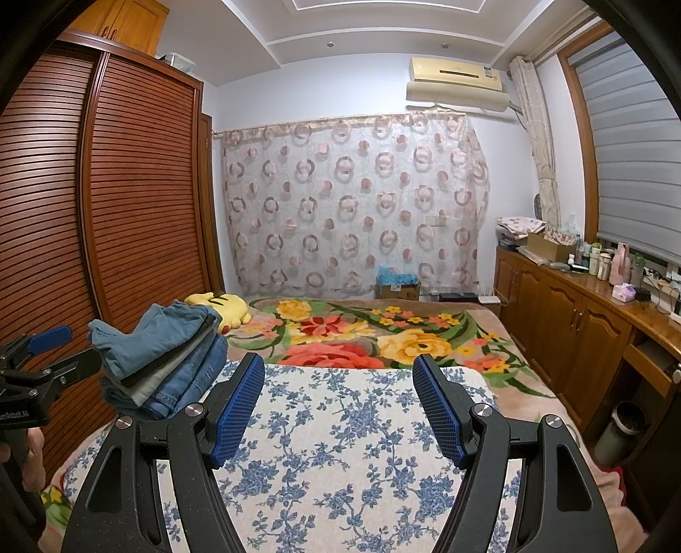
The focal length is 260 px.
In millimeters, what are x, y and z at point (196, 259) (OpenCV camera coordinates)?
(-731, -162, 1228)

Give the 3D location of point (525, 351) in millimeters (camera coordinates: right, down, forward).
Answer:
(1255, 404, 1459)

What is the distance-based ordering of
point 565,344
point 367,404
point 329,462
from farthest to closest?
point 565,344, point 367,404, point 329,462

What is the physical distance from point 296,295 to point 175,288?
1.29m

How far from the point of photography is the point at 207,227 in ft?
4.29

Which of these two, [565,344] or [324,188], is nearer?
[565,344]

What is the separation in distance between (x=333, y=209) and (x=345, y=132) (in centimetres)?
64.3

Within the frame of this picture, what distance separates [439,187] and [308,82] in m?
1.40

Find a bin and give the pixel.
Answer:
(617,430)

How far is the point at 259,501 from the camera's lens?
0.754 feet

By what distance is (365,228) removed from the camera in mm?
2046

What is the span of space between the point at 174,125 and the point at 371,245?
1622 mm

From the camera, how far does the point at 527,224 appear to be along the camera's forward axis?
5.220 feet

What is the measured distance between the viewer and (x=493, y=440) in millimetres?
61

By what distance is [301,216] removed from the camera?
2.08 m

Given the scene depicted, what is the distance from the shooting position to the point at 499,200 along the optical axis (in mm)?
1796

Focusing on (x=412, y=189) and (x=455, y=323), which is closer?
(x=455, y=323)

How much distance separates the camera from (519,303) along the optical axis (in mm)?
1574
